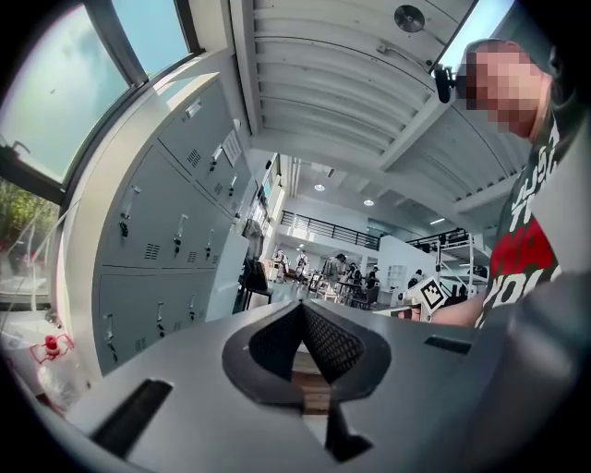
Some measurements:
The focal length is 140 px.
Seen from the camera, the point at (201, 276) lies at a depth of 33 in.
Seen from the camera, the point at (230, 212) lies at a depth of 42 in.
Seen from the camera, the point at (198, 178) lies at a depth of 23 in.
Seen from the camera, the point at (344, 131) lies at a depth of 60 in.
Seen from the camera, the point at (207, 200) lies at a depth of 29 in.
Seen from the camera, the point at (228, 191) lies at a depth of 37 in.
